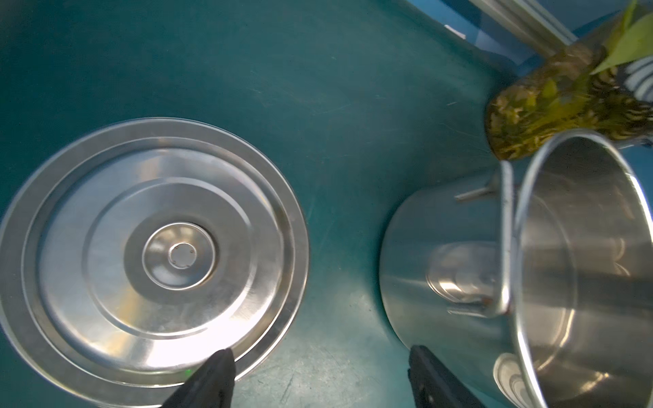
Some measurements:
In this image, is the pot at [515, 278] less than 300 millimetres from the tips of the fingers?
yep
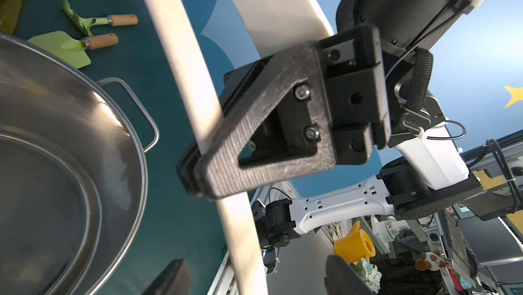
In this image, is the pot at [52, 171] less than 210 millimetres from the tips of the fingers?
nope
